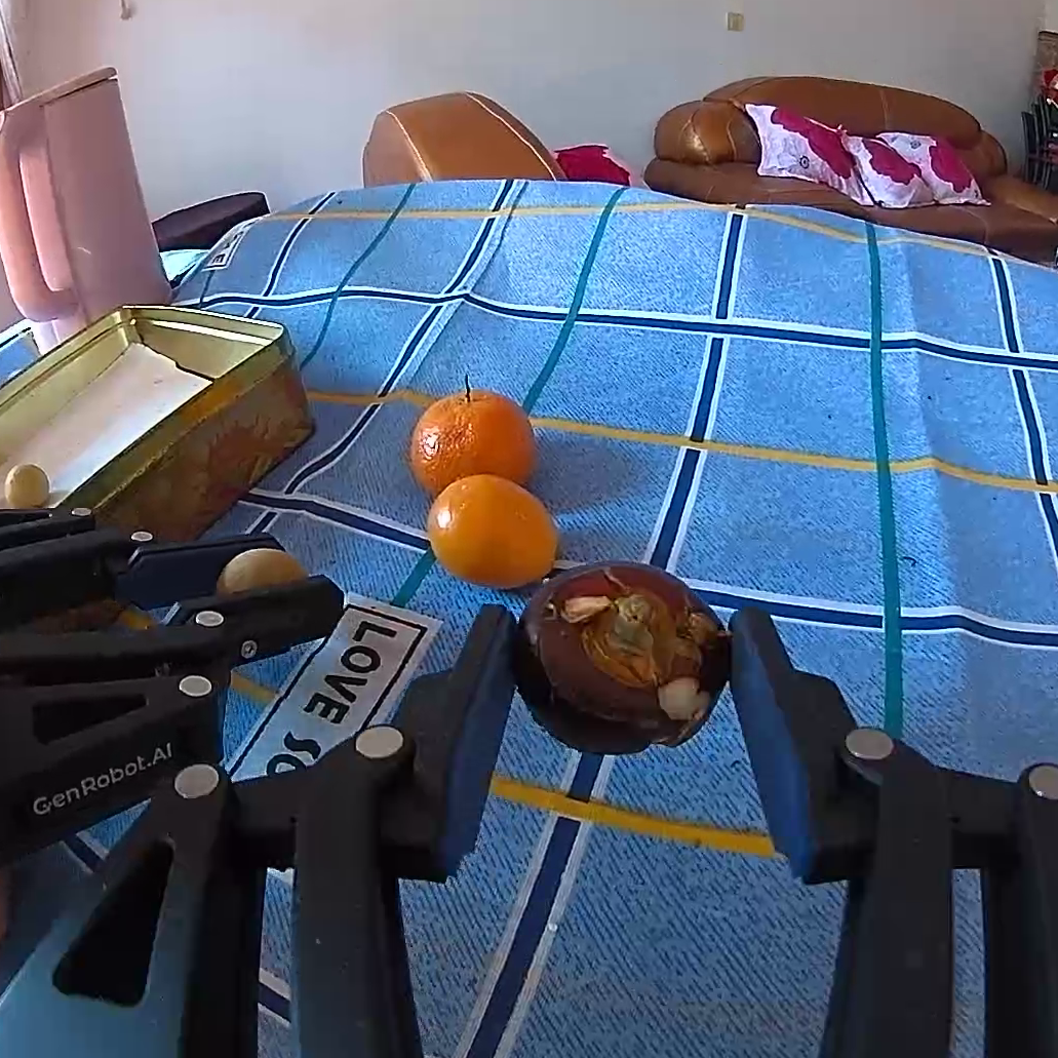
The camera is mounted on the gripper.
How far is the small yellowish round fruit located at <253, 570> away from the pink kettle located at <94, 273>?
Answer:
0.39 metres.
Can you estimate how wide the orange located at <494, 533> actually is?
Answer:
0.04 metres.
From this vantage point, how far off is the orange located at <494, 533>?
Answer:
0.19 metres.
